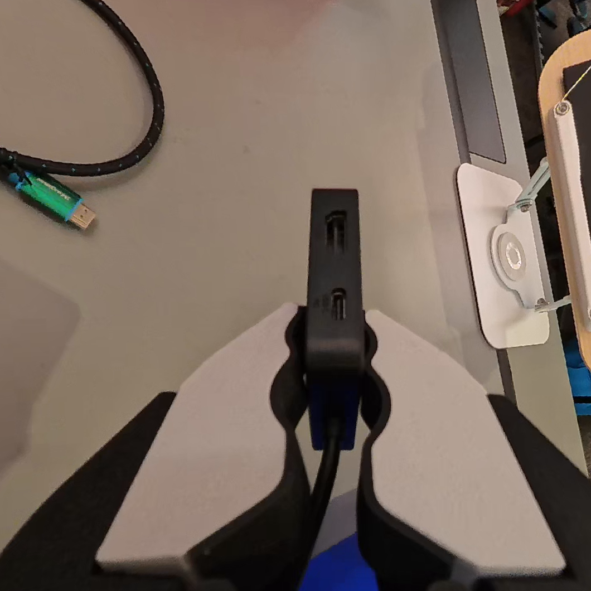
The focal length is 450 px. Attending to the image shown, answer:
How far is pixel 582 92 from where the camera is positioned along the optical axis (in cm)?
41.8

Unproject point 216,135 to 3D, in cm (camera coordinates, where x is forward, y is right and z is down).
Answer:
(35.4, -5.4, -11.1)

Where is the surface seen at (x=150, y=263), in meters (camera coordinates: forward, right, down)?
(0.300, -0.089, -0.016)

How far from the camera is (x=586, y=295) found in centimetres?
37.7

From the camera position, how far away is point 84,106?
0.996 feet

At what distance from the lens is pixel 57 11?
0.310 meters

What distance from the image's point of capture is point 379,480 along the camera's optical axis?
7.0cm

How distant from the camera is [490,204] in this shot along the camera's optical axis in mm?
561

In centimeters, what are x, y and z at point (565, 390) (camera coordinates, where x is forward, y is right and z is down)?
(58.3, 38.2, 13.8)

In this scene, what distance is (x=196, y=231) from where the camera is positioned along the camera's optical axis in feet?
1.065

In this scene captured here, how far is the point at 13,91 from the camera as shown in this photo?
0.283 m

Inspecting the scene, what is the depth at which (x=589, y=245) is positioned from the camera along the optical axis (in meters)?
0.384
